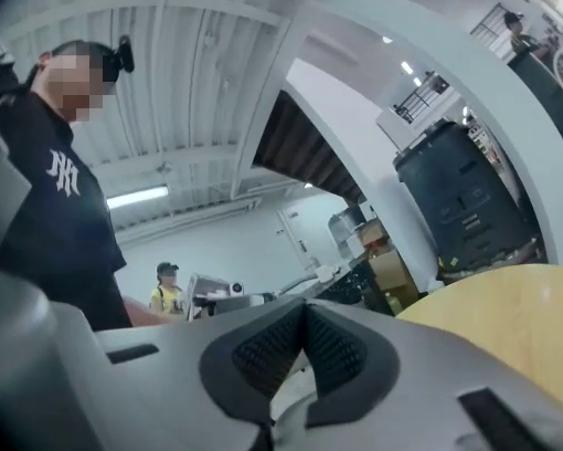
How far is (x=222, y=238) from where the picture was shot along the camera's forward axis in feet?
11.791

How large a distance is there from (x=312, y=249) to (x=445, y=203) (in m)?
3.300

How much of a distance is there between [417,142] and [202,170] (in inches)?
106.73

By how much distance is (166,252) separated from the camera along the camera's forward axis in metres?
3.233

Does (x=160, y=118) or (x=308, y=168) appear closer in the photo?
(x=160, y=118)

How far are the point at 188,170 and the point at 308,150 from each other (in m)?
1.835

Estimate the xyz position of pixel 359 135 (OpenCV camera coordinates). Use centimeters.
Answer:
(66.6, -78.7, 123.1)

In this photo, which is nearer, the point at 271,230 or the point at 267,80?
the point at 267,80

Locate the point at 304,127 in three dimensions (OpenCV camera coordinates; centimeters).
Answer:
(27.0, -126.2, 192.8)

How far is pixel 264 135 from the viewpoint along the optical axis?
206.1cm

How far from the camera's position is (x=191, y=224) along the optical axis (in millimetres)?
3494

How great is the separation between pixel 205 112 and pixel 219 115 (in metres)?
0.162

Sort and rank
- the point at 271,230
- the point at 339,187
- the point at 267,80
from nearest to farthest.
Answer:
the point at 267,80, the point at 339,187, the point at 271,230

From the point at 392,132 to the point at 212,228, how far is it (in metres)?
3.732

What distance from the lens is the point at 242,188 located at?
3143mm

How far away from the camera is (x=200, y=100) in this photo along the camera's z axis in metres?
1.392

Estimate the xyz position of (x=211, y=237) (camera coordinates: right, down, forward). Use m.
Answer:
(-1.528, 0.260, 3.554)

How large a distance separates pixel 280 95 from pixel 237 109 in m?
0.524

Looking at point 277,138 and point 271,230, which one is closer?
point 277,138

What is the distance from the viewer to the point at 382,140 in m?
1.452

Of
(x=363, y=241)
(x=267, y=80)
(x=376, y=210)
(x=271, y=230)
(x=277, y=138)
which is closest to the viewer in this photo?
(x=376, y=210)

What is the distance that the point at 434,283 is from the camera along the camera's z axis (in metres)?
0.660

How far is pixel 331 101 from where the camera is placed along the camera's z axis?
1376 mm
